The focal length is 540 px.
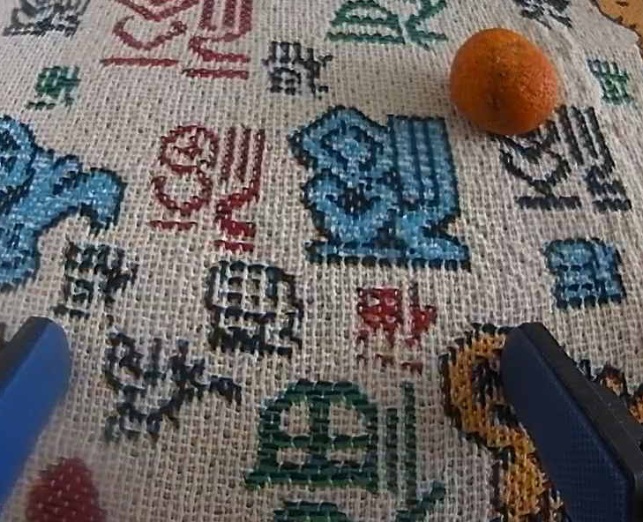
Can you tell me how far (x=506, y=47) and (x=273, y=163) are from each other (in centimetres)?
7.0

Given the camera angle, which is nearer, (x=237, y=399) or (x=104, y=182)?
(x=237, y=399)

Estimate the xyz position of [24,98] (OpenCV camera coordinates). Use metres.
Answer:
(-0.091, -0.048, 0.144)

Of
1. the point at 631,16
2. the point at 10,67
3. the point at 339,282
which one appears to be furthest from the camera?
the point at 631,16

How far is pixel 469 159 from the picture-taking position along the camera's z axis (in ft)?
0.467

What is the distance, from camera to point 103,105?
0.472ft

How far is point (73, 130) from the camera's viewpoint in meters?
0.139

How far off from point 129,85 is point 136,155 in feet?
0.090

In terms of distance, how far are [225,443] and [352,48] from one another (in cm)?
12.1

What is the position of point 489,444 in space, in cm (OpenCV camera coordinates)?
(3.6, 4.0, 10.8)

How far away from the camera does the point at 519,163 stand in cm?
14.4

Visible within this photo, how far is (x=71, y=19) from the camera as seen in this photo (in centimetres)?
16.2

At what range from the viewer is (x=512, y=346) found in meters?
0.109

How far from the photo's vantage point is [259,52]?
0.158m

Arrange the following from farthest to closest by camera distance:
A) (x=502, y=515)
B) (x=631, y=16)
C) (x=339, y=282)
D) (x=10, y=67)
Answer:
(x=631, y=16)
(x=10, y=67)
(x=339, y=282)
(x=502, y=515)

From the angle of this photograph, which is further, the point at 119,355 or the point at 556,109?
the point at 556,109

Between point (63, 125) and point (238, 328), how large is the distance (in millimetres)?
80

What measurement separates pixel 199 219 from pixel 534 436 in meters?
0.090

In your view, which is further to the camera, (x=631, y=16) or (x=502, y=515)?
(x=631, y=16)

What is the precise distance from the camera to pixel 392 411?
11.1cm

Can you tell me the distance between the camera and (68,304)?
0.116 metres

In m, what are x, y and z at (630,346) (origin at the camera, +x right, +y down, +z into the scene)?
(0.076, 0.023, 0.118)
